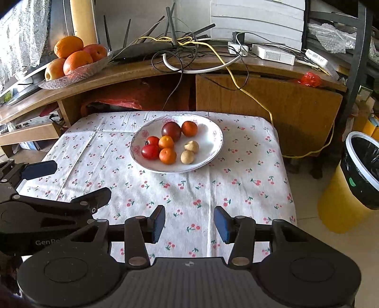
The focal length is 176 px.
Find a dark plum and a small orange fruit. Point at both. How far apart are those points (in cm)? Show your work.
Dark plum: pixel (171, 131), depth ≈ 34.6 cm
Small orange fruit: pixel (190, 128), depth ≈ 35.5 cm
Difference in the image plane ≈ 3.7 cm
Depth difference = 35.5 - 34.6 = 0.9 cm
Distance = √(difference in the image plane² + depth difference²) = √(3.7² + 0.9²) = 3.8 cm
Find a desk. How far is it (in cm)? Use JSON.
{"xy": [288, 189], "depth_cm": 26.9}
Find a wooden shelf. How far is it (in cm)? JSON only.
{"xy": [142, 71], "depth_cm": 35.0}
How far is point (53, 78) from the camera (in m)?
0.314
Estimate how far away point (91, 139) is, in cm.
39.9
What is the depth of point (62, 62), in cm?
32.0
